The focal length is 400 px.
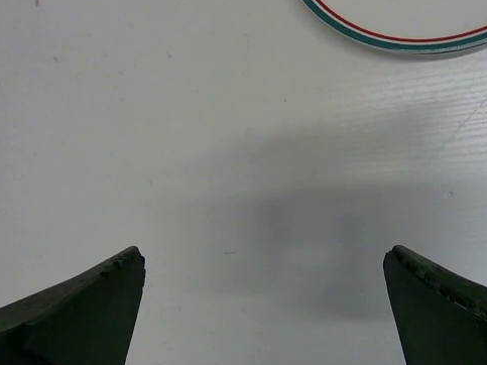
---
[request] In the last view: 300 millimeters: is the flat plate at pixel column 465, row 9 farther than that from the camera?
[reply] no
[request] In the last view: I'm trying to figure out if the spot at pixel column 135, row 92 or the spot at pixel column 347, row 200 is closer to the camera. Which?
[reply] the spot at pixel column 347, row 200
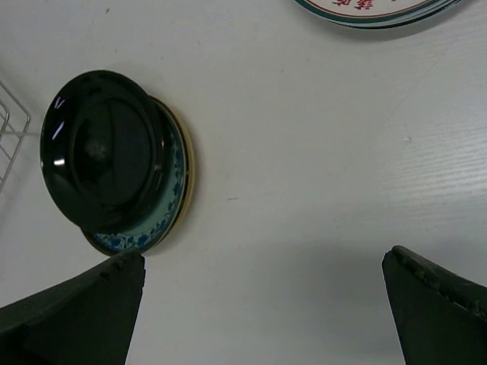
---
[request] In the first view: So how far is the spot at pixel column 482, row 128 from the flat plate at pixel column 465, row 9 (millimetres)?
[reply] around 64 millimeters
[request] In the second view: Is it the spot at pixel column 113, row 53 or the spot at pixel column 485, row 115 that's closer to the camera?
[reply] the spot at pixel column 485, row 115
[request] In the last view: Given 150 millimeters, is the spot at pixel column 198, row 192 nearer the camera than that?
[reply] no
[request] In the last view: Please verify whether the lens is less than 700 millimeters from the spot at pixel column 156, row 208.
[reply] yes
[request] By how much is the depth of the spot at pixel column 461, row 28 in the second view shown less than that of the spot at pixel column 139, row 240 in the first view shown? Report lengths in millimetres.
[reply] 57 millimeters
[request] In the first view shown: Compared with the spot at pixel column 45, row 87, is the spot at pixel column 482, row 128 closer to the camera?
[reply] yes
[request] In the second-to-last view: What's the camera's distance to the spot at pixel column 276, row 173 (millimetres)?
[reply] around 264 millimeters
